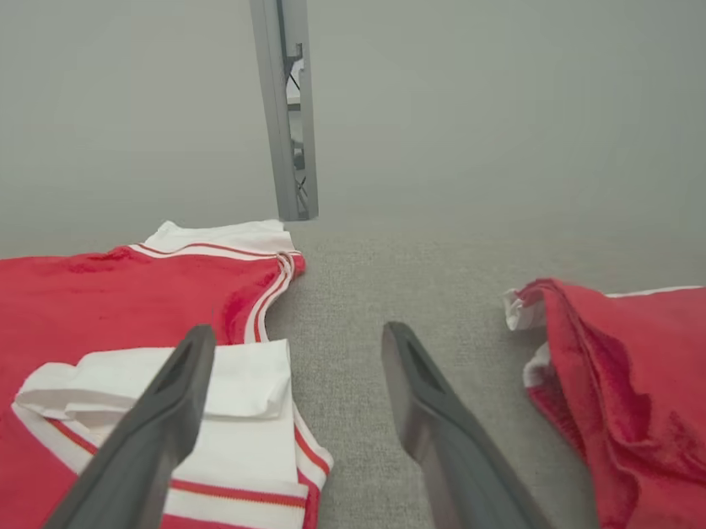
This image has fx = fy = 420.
1. What's the camera's distance to the spot at pixel column 276, row 95?
Roughly 24.8in from the viewpoint.
2. farther from camera: the spot at pixel column 142, row 259 or the spot at pixel column 668, row 186?
Probably the spot at pixel column 668, row 186.
3. distance camera the spot at pixel column 491, row 62
24.6in, roughly.
4. which one is more distant the spot at pixel column 521, row 418 or the spot at pixel column 375, row 508
That would be the spot at pixel column 521, row 418.
5. Need depth of the spot at pixel column 272, row 486 from the camera.
Roughly 5.9in from the viewpoint.
6. distance the spot at pixel column 668, row 186 and the spot at pixel column 276, row 95
approx 24.6in
